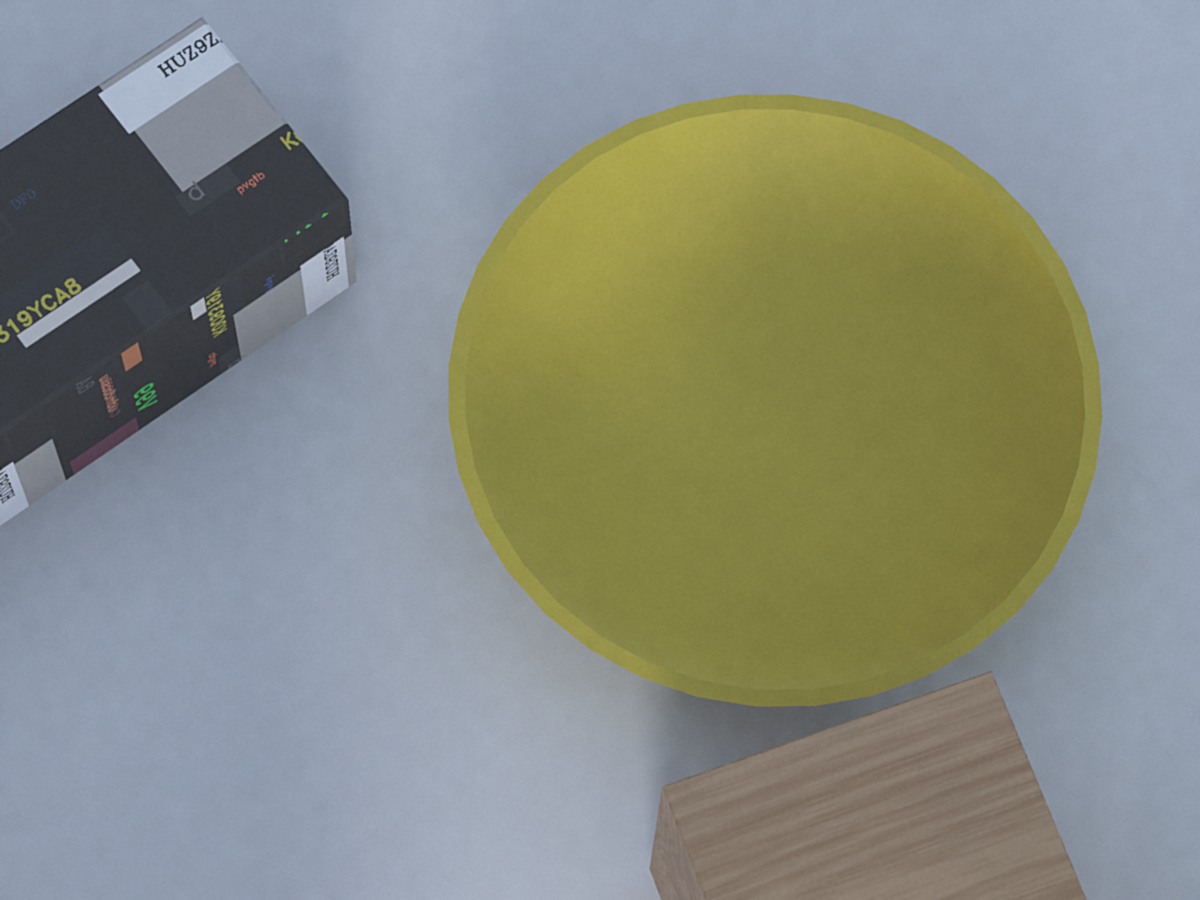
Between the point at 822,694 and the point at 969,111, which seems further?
the point at 969,111

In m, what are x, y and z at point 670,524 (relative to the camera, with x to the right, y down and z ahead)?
(0.013, 0.013, 0.669)

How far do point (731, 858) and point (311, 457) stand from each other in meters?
0.126

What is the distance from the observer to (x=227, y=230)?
0.648 m

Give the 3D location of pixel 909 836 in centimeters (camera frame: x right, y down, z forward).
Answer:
(4.9, 6.1, 59.6)

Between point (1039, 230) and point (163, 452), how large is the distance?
0.162 m

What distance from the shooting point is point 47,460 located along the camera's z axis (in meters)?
0.659

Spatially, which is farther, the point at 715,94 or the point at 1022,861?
the point at 715,94

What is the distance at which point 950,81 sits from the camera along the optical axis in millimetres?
704

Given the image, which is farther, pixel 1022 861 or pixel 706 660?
pixel 706 660

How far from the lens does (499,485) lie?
0.655 metres

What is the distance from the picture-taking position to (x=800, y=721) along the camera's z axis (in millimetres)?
661

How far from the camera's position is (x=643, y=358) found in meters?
0.679

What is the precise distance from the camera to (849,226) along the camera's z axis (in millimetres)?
683

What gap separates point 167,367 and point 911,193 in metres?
0.137

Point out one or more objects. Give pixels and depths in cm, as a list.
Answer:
- bowl (774, 400): 67.7 cm

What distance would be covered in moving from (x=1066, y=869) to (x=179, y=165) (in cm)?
19.5

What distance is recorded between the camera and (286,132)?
2.148 feet
